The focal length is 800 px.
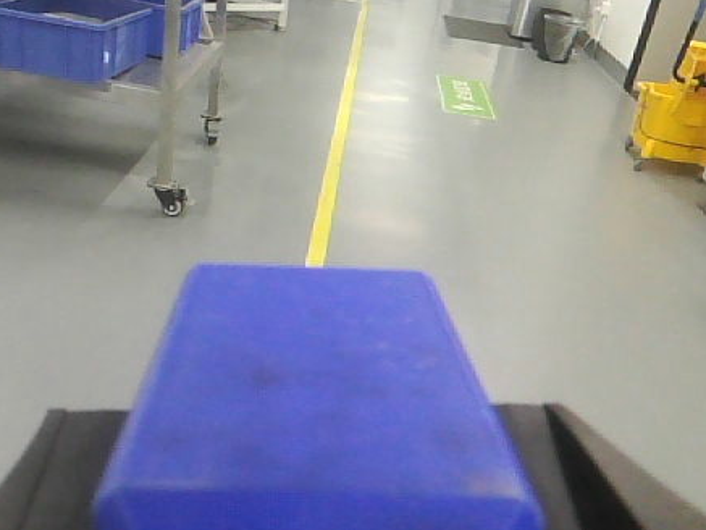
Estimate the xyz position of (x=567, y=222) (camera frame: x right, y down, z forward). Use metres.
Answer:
(0.731, -0.148, 2.779)

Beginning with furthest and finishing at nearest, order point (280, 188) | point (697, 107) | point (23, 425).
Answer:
point (697, 107), point (280, 188), point (23, 425)

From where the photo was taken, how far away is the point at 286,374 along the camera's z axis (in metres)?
0.092

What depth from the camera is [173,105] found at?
7.393 ft

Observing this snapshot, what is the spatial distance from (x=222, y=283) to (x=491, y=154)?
10.610 ft

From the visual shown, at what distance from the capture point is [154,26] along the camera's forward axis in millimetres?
2433

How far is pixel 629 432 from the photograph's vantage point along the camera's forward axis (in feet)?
5.909

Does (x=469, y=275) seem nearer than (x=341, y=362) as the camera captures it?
No

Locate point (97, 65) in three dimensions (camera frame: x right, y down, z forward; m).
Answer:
(-0.695, -0.545, 2.130)

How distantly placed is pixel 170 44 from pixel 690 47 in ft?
7.111

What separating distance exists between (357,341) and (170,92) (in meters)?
2.234

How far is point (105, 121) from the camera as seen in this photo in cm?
290.6

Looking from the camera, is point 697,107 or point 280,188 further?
point 697,107

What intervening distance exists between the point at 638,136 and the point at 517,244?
1.296 m

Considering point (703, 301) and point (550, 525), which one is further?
point (703, 301)

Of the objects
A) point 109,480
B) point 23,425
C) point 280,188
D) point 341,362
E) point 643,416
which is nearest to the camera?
point 109,480

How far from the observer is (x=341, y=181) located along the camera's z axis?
277.1 centimetres

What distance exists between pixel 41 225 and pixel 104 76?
17.56 inches

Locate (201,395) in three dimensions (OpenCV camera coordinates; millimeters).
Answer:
(-17, 14, 88)

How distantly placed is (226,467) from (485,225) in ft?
8.552

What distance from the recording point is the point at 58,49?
210.4 centimetres

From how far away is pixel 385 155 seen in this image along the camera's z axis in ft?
10.032

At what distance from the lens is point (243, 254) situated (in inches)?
86.88
